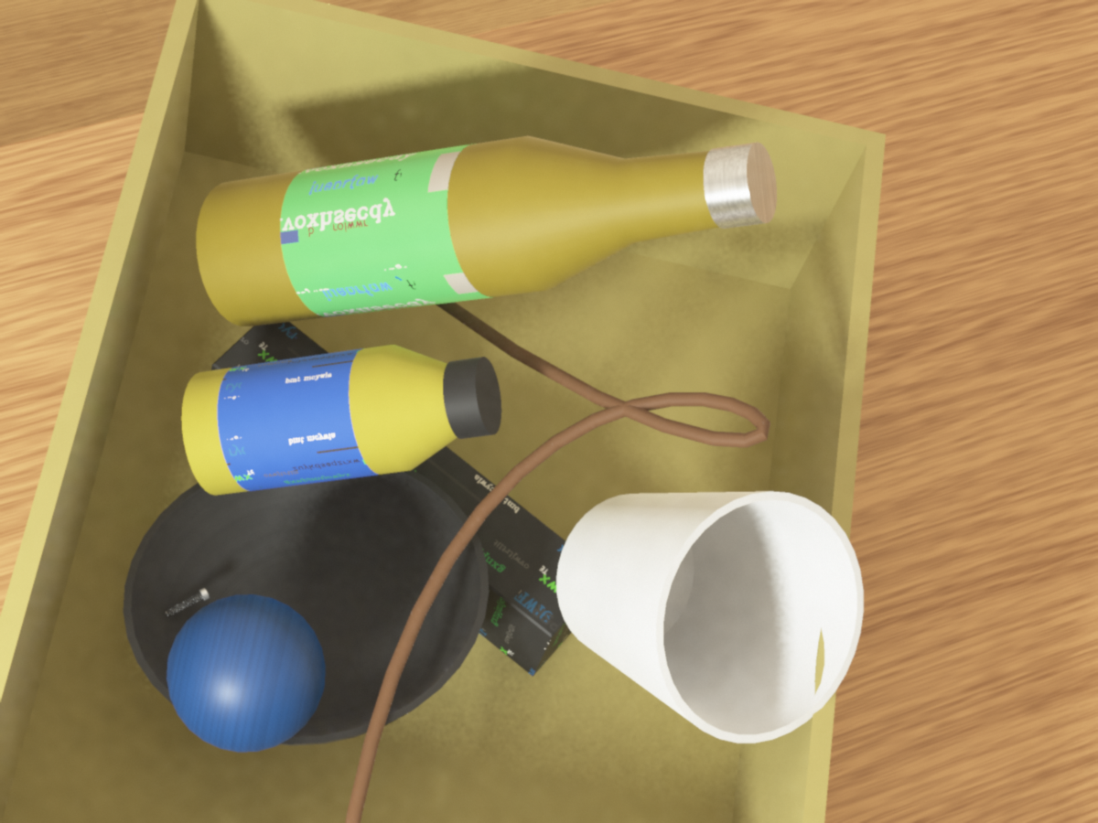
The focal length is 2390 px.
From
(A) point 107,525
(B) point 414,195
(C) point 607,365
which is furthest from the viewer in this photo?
(C) point 607,365

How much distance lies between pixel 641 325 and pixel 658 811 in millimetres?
230

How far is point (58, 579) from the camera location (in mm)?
928

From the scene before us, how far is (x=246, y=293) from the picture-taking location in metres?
0.952

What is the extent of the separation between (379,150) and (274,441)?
0.199 metres

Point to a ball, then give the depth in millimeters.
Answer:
(245,673), 834 millimeters

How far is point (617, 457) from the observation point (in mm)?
1044

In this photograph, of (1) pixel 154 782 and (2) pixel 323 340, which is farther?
(2) pixel 323 340

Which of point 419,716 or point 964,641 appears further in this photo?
point 964,641

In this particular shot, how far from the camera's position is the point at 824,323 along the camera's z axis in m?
1.008

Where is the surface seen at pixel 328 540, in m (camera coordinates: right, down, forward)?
(-0.090, 0.052, 0.967)

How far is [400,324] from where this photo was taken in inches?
41.57

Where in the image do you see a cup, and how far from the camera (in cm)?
(716,603), 93.2 cm

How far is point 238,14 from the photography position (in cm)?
98.8

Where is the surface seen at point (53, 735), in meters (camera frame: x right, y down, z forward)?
(-0.195, 0.127, 0.937)

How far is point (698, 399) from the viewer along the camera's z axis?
35.80 inches

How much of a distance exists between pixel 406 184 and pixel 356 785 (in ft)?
0.752

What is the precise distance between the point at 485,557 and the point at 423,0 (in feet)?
4.543

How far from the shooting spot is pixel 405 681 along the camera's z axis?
0.921 metres
